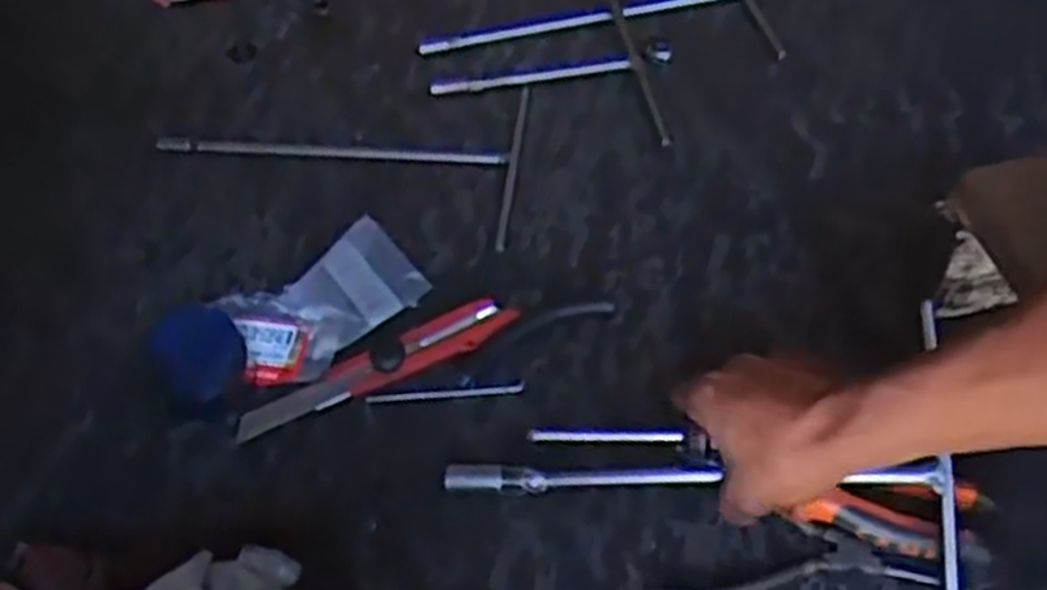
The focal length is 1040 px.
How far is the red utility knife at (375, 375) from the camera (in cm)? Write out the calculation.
Opposite edges: (235, 434), (516, 308)
Actual span parallel to the image plane ≈ 20.3 cm
Span in the image = √((516 − 235)² + (434 − 308)²) = 308 px
Depth = focal length × actual span / span in the image = 1040 × 20.3 / 308 = 68.5 cm
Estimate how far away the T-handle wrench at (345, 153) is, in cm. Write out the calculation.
Opposite edges: (156, 148), (531, 96)
Actual span parallel to the image plane ≈ 29.9 cm
Span in the image = √((531 − 156)² + (148 − 96)²) = 379 px
Depth = focal length × actual span / span in the image = 1040 × 29.9 / 379 = 82.0 cm
